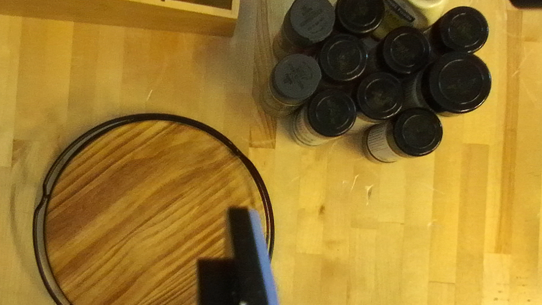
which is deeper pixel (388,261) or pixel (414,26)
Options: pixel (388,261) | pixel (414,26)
pixel (388,261)
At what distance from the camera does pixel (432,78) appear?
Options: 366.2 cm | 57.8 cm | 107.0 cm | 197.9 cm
57.8 cm
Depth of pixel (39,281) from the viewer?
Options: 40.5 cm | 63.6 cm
63.6 cm
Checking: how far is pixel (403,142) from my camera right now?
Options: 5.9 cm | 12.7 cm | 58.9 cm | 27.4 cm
58.9 cm
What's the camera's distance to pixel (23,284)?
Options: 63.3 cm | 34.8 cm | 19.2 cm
63.3 cm
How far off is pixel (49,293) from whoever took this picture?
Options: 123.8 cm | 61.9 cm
61.9 cm
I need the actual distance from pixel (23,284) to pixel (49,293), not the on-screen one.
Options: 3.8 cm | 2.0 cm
3.8 cm
